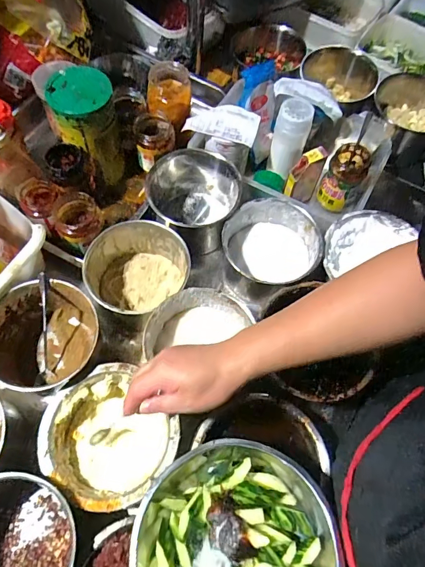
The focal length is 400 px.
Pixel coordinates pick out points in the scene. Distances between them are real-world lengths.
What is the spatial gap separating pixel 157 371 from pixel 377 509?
9.10 inches

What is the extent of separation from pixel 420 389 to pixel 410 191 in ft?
1.589

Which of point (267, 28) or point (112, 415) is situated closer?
point (112, 415)

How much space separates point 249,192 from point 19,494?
58.2 centimetres

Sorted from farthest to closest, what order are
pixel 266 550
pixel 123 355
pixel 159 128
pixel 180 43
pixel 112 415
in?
1. pixel 180 43
2. pixel 159 128
3. pixel 123 355
4. pixel 112 415
5. pixel 266 550

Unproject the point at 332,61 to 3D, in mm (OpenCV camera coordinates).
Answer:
(246, -453, 825)

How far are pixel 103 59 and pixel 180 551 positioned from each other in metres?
0.844

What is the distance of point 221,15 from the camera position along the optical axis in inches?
32.55

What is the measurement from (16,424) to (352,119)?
77.4 centimetres

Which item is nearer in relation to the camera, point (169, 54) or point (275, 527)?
point (275, 527)

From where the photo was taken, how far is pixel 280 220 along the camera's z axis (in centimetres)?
69.8

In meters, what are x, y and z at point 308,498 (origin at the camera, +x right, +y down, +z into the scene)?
(0.107, 0.240, 0.450)

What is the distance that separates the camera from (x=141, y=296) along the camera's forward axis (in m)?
0.674

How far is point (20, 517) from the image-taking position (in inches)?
20.82

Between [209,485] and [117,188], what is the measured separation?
535mm

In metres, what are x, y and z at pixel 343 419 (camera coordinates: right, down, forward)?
(0.191, 0.198, 0.587)

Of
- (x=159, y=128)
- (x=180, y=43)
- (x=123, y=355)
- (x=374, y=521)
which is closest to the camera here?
(x=374, y=521)

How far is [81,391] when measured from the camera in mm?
541

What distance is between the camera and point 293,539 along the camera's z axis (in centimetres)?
41.6

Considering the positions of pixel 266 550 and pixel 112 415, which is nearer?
pixel 266 550

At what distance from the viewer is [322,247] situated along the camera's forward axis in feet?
2.034

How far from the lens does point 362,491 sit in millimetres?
368

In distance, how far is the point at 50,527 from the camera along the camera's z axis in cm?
52.3
